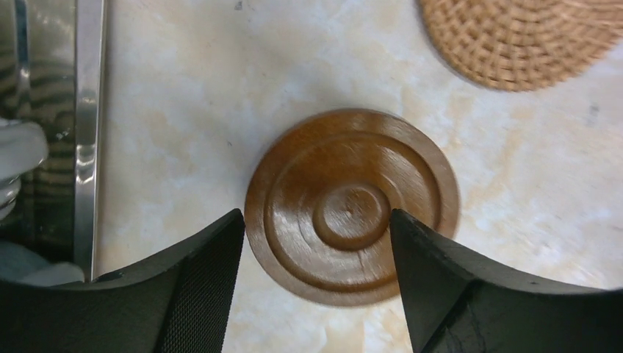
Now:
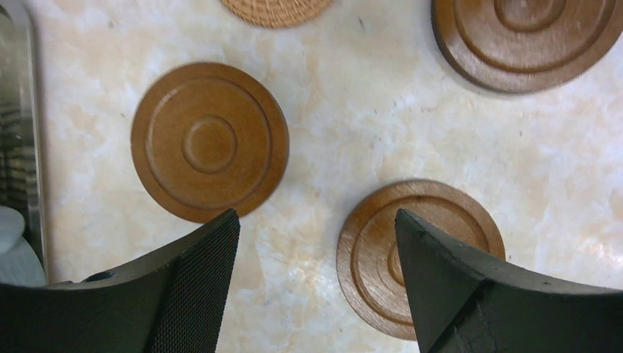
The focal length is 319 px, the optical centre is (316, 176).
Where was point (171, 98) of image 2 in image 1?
[319, 149]
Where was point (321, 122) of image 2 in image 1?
[492, 214]
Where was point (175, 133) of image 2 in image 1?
[312, 194]
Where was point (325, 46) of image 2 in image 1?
[536, 126]
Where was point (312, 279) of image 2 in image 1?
out of view
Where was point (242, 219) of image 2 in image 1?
[358, 295]
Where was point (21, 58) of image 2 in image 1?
[85, 27]
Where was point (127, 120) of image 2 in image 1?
[235, 152]
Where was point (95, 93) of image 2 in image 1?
[194, 102]
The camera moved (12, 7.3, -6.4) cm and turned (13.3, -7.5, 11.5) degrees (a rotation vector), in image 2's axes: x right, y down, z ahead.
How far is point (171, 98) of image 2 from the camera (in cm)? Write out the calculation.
In image 1: (319, 149)
Lens distortion: small
Without the rotation = (319, 149) rotated by (-13.3, 7.5, -11.5) degrees = (363, 219)
Disparity in x = 363 - 171 = 192 px
Pixels from centre = 363 - 316 = 47 px
Depth = (focal length * move right - pixels from centre * move ahead) / disparity = (319 * 12 - 47 * (-6.4)) / 192 = (3828 - (-300.8)) / 192 = 4128.8 / 192 = 21.5 cm
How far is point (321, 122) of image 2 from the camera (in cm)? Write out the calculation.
In image 1: (492, 214)
Lens distortion: small
Without the rotation = (492, 214) rotated by (-13.3, 7.5, -11.5) degrees = (574, 253)
Disparity in x = 574 - 321 = 253 px
Pixels from centre = 574 - 316 = 258 px
Depth = (focal length * move right - pixels from centre * move ahead) / disparity = (319 * 12 - 258 * (-6.4)) / 253 = (3828 - (-1651.2)) / 253 = 5479.2 / 253 = 21.7 cm
